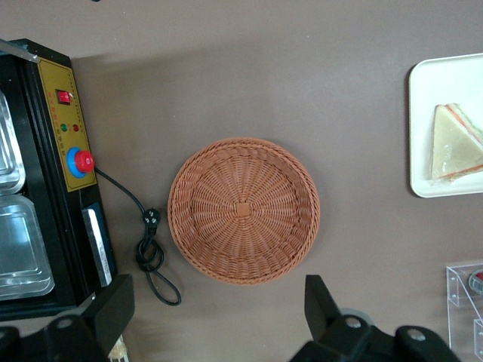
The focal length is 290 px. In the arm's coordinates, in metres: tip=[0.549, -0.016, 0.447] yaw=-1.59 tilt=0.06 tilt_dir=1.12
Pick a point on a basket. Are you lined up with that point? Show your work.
Basket: pixel (242, 210)
Going straight down, the gripper lands at: (248, 181)
Offset right in the image ≈ -0.013 m
Offset up in the image ≈ -0.060 m
Image right, in the arm's axes = (cos(yaw), sin(yaw)) = (cos(-1.59), sin(-1.59)) = (-0.019, -1.000)
Image up, in the arm's axes = (-sin(yaw), cos(yaw)) = (1.000, -0.019)
Move = offset right · image right + offset up · image up = -0.013 · (-0.019, -1.000) + (-0.060) · (1.000, -0.019) = (-0.060, 0.014) m
New position = tip + move = (0.549, -0.016) + (-0.060, 0.014) = (0.489, -0.002) m
Distance to move = √((-0.060)² + 0.014²) = 0.062 m
Lined up (within 0.02 m)? 0.062 ≥ 0.02, so no
